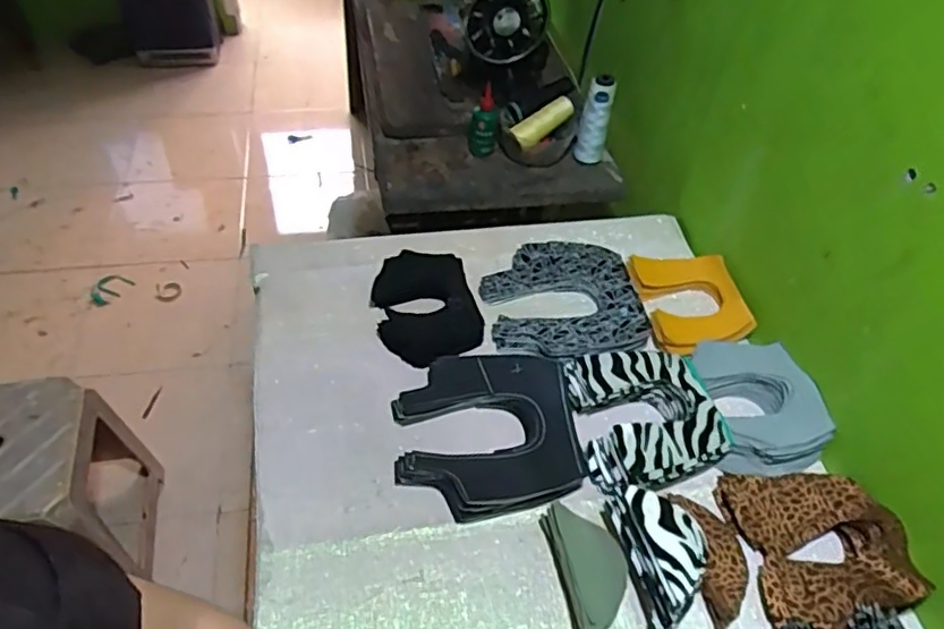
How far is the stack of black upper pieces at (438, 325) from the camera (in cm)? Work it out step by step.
Edges: (425, 253), (425, 368)
True size ≈ 14.5 cm
Size in pixels = 368 - 253 = 115 px
Focal length ≈ 660 px
Distance from the camera = focal length * true size / size in pixels = 660 * 14.5 / 115 = 83.2 cm
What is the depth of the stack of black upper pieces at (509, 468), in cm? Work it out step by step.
Edges: (393, 465), (584, 466)
True size ≈ 20.5 cm
Size in pixels = sqrt((584 - 393)^2 + (466 - 465)^2) = 191 px
Distance from the camera = focal length * true size / size in pixels = 660 * 20.5 / 191 = 70.8 cm
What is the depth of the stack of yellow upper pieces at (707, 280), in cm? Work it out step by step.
Edges: (627, 258), (754, 328)
True size ≈ 18.4 cm
Size in pixels = sqrt((754 - 627)^2 + (328 - 258)^2) = 145 px
Distance from the camera = focal length * true size / size in pixels = 660 * 18.4 / 145 = 83.8 cm
